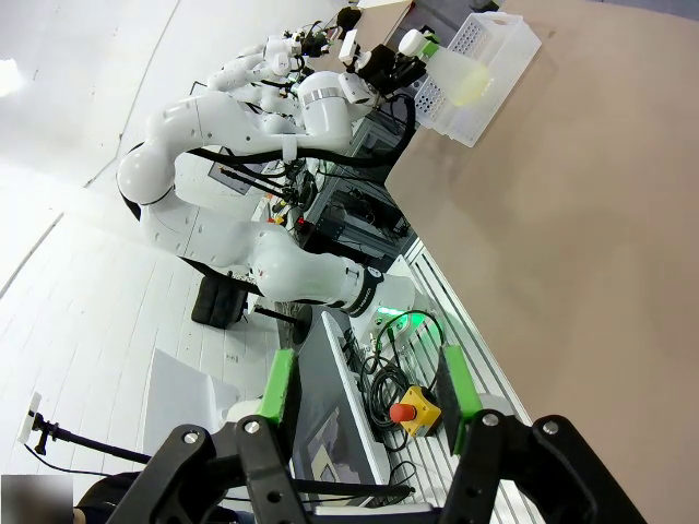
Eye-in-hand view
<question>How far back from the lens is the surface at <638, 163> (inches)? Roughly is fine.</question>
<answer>About 15in</answer>
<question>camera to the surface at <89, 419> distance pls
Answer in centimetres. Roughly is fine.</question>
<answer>About 154cm</answer>
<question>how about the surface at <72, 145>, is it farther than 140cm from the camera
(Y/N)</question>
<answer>Y</answer>
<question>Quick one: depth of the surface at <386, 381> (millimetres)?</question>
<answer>About 886mm</answer>
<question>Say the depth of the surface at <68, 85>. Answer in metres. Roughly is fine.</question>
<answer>About 3.10m</answer>
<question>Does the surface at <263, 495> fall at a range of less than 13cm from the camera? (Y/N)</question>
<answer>Y</answer>
